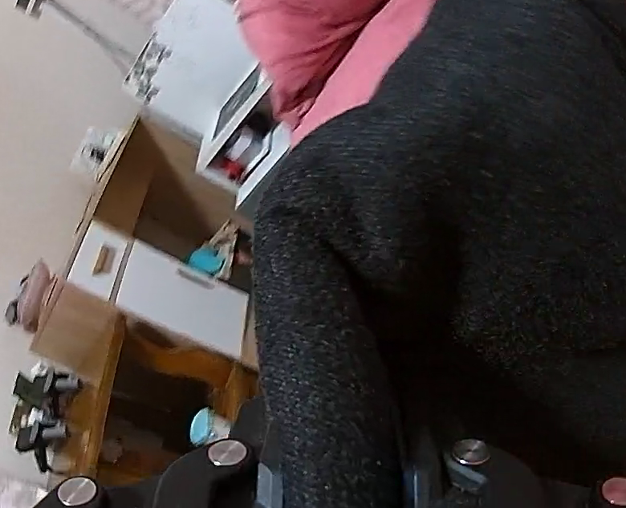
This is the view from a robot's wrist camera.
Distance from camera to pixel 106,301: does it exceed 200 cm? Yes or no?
No.

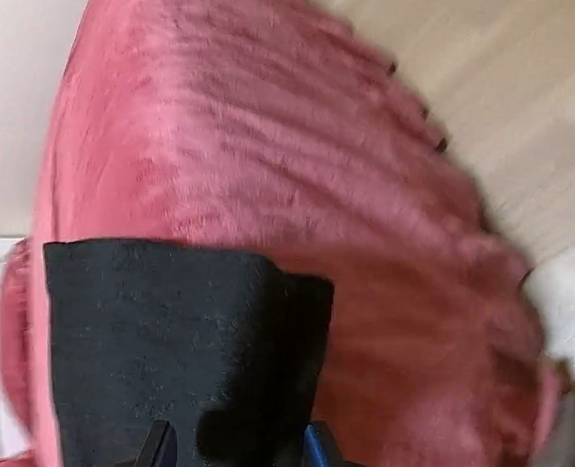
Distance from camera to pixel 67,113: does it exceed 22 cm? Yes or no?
Yes.

